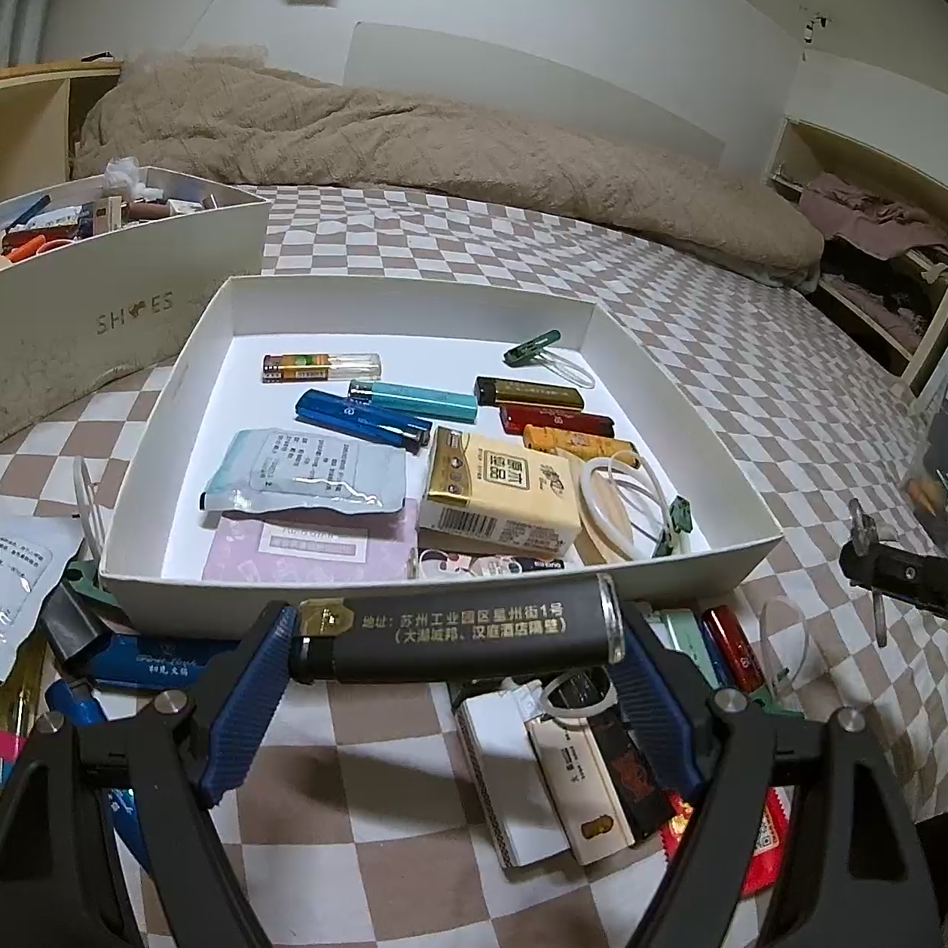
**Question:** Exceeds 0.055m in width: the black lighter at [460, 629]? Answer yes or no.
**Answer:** no

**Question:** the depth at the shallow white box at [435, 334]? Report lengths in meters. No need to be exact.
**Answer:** 0.37

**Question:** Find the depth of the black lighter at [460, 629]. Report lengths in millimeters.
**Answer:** 101

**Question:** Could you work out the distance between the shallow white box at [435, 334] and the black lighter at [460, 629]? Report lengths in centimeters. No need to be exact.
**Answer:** 31

